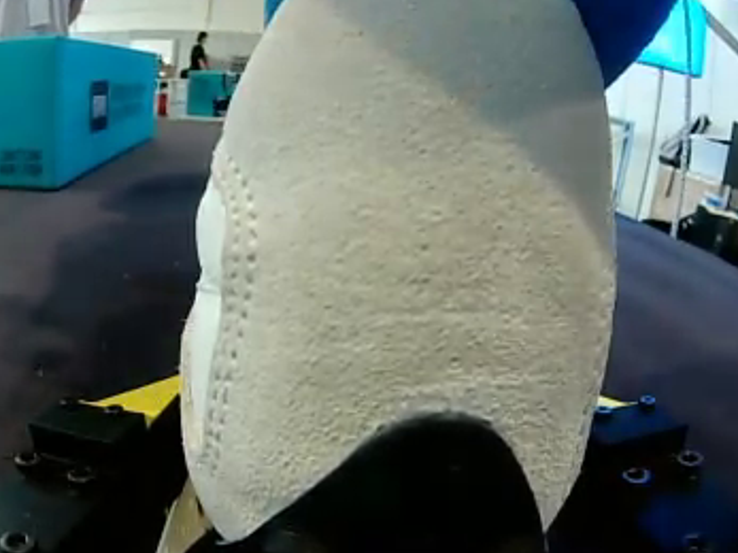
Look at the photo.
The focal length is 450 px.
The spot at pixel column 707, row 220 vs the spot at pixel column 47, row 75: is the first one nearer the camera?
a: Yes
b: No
b
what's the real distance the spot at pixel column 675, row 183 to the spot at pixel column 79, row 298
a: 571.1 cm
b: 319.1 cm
b
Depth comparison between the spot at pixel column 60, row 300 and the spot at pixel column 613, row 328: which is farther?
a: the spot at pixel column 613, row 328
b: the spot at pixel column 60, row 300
a
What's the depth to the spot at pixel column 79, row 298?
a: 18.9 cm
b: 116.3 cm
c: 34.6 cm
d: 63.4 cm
a
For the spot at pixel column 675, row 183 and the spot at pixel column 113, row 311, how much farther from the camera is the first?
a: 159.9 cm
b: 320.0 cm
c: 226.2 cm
c
